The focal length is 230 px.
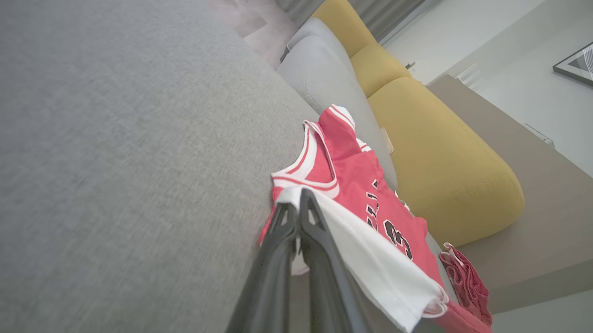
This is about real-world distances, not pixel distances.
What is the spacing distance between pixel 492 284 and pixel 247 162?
1.016 metres

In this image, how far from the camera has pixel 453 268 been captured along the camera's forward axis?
51.3 cm

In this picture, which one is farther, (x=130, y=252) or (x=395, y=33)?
(x=395, y=33)

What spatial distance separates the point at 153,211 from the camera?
0.130m

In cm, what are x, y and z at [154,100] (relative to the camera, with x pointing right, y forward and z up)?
(-10.4, 16.4, 5.6)

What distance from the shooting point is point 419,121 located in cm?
109.5

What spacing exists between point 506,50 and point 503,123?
94.6cm

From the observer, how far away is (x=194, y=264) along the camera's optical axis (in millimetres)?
133

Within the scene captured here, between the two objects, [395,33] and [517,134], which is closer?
[517,134]

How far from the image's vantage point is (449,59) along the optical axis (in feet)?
5.846

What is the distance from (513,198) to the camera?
73.1cm

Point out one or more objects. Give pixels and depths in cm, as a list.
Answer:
- yellow cushion (440, 152): 89.3 cm

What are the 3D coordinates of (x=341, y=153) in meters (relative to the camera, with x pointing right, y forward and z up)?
(0.066, 0.330, 0.033)

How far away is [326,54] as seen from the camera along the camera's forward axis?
3.666ft

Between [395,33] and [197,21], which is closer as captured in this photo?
[197,21]

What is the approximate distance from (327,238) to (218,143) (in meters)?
0.143

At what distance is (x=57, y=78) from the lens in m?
0.123

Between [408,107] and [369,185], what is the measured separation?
113.1 cm
